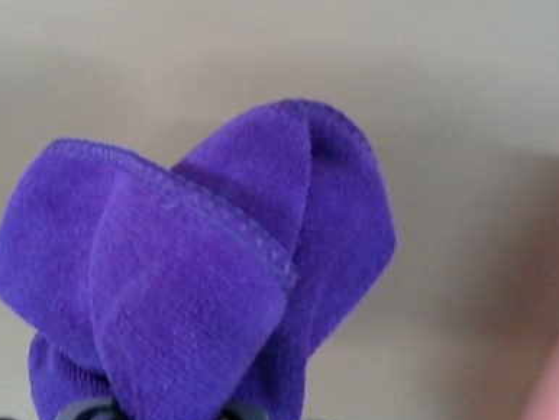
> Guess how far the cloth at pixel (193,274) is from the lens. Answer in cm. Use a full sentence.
The cloth at pixel (193,274) has a depth from the camera of 11.9 centimeters.
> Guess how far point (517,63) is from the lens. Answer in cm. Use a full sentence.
Point (517,63) has a depth from the camera of 31.8 centimeters.
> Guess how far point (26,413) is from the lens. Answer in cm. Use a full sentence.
Point (26,413) has a depth from the camera of 39.1 centimeters.
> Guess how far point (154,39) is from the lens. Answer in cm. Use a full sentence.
Point (154,39) has a depth from the camera of 29.6 centimeters.
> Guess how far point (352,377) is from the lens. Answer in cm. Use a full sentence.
Point (352,377) has a depth from the camera of 39.7 centimeters.
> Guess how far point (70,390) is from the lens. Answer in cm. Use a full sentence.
Point (70,390) has a depth from the camera of 14.5 centimeters.
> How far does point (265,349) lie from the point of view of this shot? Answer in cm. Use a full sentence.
The estimated depth of point (265,349) from the camera is 14.4 centimeters.
